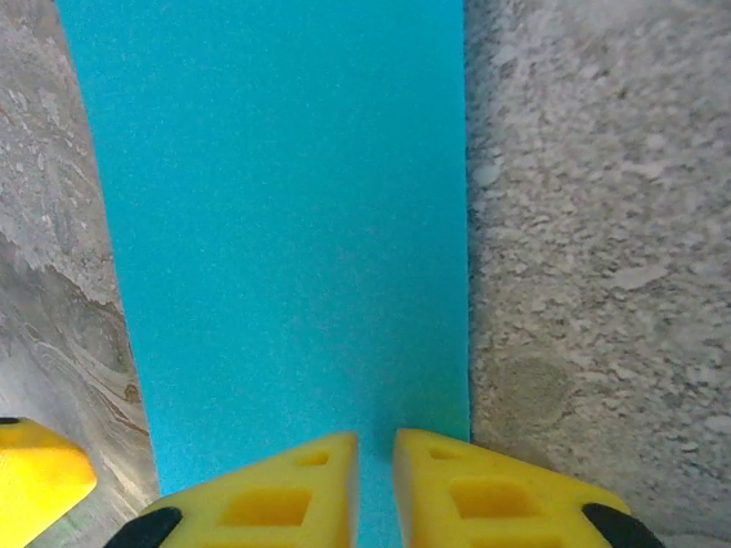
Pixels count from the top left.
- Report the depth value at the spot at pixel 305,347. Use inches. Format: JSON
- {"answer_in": 3.9}
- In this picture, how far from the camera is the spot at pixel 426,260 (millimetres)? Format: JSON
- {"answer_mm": 77}
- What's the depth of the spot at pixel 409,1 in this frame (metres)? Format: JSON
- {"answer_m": 0.067}
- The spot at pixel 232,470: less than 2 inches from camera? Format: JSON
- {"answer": false}
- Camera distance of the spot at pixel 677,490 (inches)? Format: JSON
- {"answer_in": 2.6}
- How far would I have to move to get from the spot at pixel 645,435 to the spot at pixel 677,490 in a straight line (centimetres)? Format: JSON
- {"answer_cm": 0.8}
